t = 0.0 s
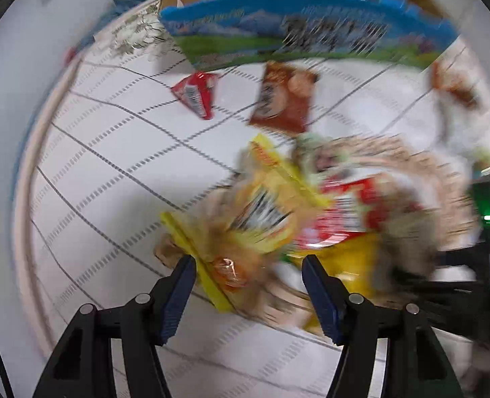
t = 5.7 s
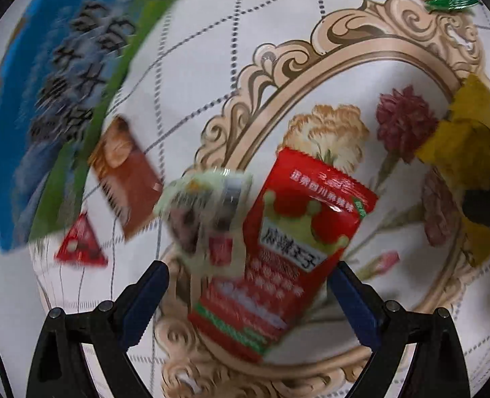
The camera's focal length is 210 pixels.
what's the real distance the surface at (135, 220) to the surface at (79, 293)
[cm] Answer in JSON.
{"estimate_cm": 14.2}

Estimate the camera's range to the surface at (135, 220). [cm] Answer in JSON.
{"estimate_cm": 14.5}

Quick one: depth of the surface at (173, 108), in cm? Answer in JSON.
{"estimate_cm": 12.5}

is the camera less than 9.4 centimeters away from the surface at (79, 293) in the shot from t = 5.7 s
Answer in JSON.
{"estimate": false}

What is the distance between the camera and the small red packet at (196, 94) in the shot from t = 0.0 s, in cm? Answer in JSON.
{"estimate_cm": 18.9}

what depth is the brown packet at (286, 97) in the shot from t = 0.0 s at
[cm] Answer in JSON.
{"estimate_cm": 19.3}

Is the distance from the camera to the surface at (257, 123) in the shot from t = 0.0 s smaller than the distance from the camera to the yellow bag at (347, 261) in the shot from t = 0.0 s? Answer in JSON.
{"estimate": false}

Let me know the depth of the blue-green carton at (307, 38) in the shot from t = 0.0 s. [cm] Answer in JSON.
{"estimate_cm": 15.6}

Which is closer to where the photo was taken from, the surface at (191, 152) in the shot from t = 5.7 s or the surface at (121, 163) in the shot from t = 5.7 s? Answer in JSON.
{"estimate": "surface at (191, 152) in the shot from t = 5.7 s"}

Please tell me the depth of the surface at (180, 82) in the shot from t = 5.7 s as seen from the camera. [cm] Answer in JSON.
{"estimate_cm": 12.0}

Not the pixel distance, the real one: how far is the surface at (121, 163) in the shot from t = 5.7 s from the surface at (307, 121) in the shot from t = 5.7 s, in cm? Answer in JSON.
{"estimate_cm": 14.3}

